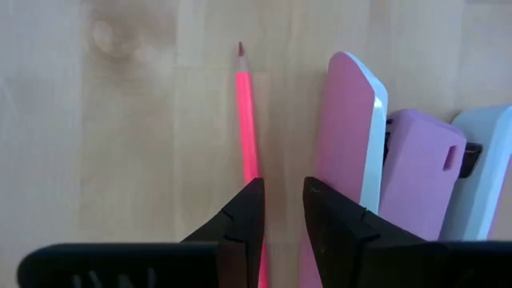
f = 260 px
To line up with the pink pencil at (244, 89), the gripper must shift left.
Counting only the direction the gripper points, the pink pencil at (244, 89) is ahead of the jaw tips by 3.2 centimeters.
